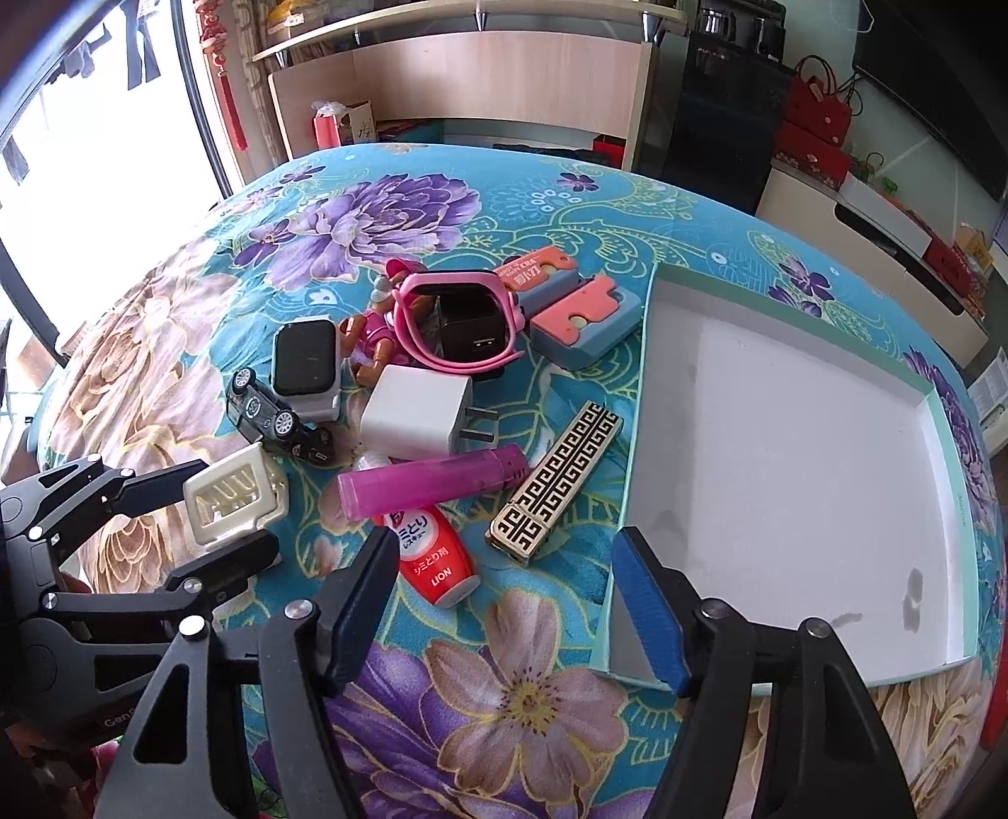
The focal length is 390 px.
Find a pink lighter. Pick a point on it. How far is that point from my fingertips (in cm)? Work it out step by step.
Where the fingertips would meet: pixel (505, 540), depth ≈ 12.9 cm
Pink lighter: pixel (435, 482), depth ≈ 14.8 cm
Forward = object depth - fingertip depth = 14.8 - 12.9 = 1.9 cm
Right of the fingertips ≈ -2.7 cm
Down from the fingertips ≈ -1.7 cm
Total distance = √(forward² + right² + down²) = √(1.9² + (-2.7)² + (-1.7)²) = 3.7 cm
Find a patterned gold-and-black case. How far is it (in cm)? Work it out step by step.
Position in the image: (558, 482)
Edge pixels: (535, 466), (575, 495)
Span in the image = √((575 - 535)² + (495 - 466)²) = 49 px
True span ≈ 2.1 cm
Depth = focal length · true span / span in the image = 390 · 2.1 / 49 = 16.7 cm
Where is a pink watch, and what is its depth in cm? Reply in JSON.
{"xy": [463, 328], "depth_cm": 17.8}
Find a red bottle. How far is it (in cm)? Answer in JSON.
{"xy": [435, 558], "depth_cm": 13.6}
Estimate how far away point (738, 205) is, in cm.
91.2
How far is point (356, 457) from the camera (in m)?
0.178
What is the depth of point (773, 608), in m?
0.133
